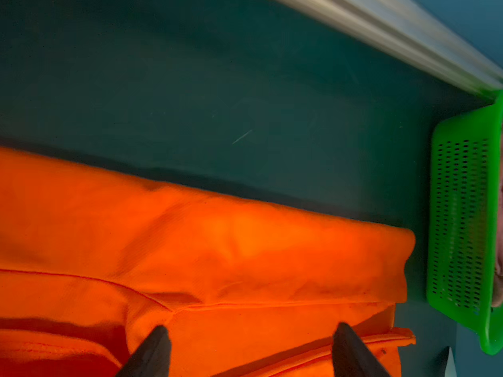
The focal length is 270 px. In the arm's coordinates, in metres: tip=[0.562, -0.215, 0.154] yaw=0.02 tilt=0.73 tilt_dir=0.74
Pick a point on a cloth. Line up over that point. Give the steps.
Cloth: pixel (35, 259)
Where the gripper would land: (150, 244)
Gap right in the picture ≈ -0.068 m
Gap up in the picture ≈ 0.002 m
Picture right, in the arm's axes = (cos(yaw), sin(yaw)) = (cos(0.02), sin(0.02)) = (1.000, 0.020)
Picture up, in the arm's axes = (-sin(yaw), cos(yaw)) = (-0.020, 1.000)
Move = gap right * picture right + gap up * picture up = -0.068 * (1.000, 0.020) + 0.002 * (-0.020, 1.000) = (-0.068, 0.001) m
New position = tip + move = (0.562, -0.215) + (-0.068, 0.001) = (0.494, -0.214) m
Length of the move = sqrt((-0.068)^2 + 0.001^2) = 0.068 m
Lined up before the move (within 0.02 m)? 0.068 >= 0.02, so no
